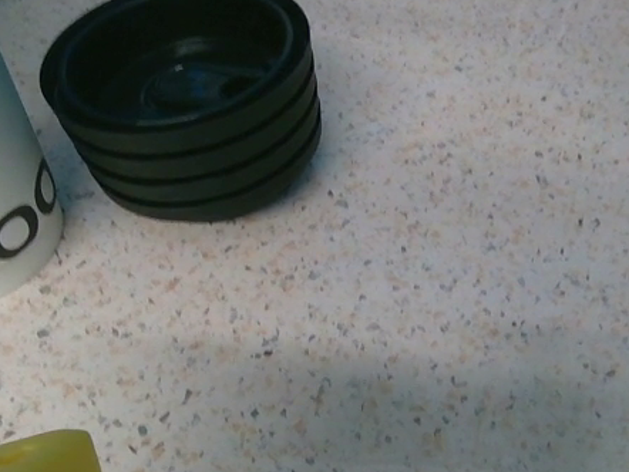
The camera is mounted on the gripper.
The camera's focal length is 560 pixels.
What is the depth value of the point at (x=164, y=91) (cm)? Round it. 21
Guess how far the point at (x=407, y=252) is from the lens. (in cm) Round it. 20
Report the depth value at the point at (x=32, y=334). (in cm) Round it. 19
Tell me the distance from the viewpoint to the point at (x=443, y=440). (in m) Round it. 0.16
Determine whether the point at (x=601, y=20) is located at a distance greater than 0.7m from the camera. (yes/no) no
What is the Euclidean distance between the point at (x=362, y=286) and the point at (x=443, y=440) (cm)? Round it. 6
